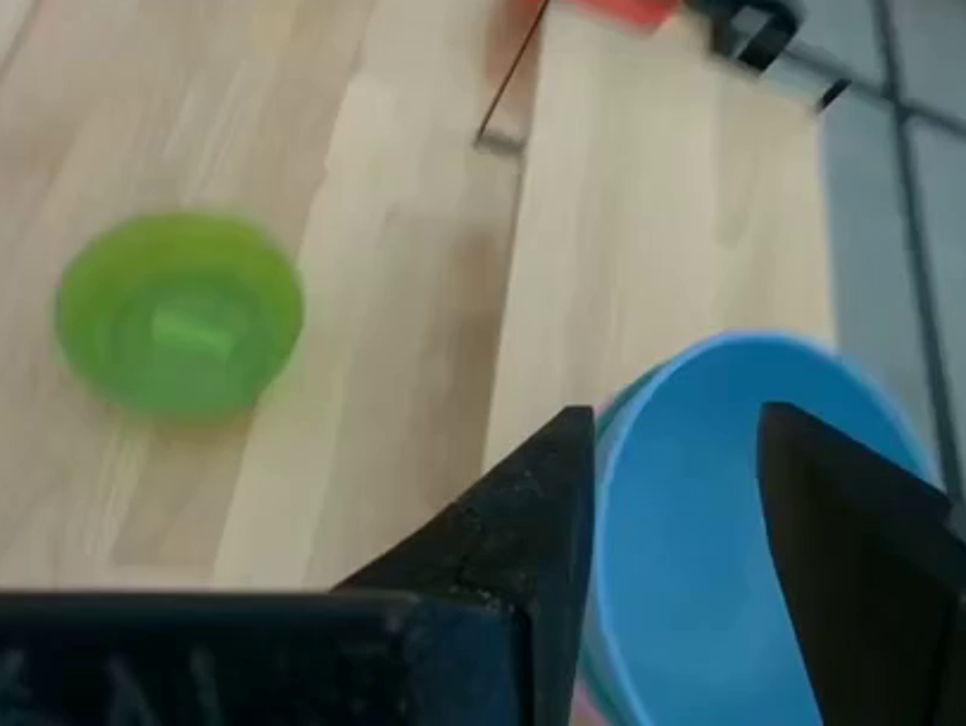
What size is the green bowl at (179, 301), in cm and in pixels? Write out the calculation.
Real span ≈ 11.0 cm
Edges: (178, 215), (178, 415)
Span in the image = 415 - 215 = 200 px
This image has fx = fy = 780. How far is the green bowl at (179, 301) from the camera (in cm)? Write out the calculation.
Depth = focal length * real span / span in the image = 780 * 11.0 / 200 = 42.9 cm
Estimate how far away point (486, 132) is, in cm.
58.6
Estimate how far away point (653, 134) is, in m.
0.451
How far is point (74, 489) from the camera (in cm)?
39.0
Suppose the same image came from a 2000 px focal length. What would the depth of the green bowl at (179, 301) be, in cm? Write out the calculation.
Depth = focal length * real span / span in the image = 2000 * 11.0 / 200 = 110.0 cm
